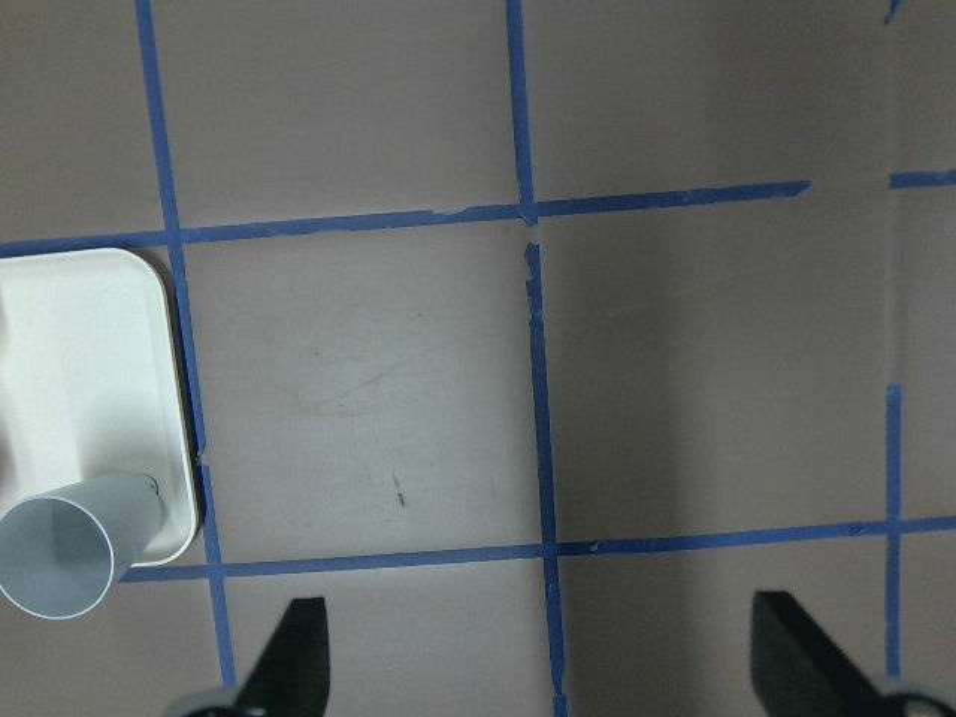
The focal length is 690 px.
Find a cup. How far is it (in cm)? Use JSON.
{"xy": [70, 538], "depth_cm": 46.2}
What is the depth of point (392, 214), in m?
0.460
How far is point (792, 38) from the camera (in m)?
0.440
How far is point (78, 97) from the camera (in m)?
0.453
